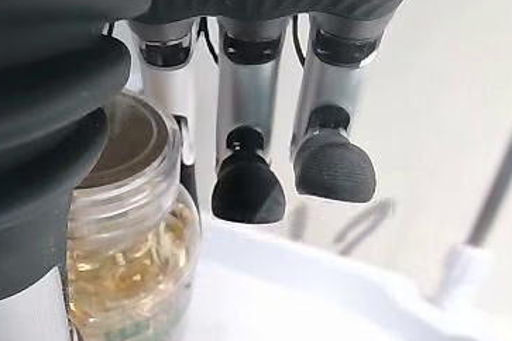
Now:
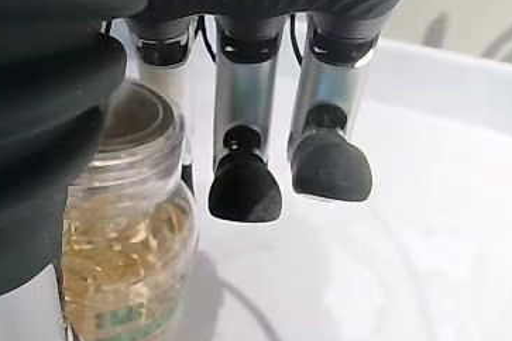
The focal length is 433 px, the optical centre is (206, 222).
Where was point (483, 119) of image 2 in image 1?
[324, 302]
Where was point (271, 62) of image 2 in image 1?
on the gripper
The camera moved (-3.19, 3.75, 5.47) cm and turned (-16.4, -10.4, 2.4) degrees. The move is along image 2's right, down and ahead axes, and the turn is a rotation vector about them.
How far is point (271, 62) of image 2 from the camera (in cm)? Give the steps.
Same point in image 1: it moves with the camera, so can't triangulate
Estimated depth ≈ 13.4 cm
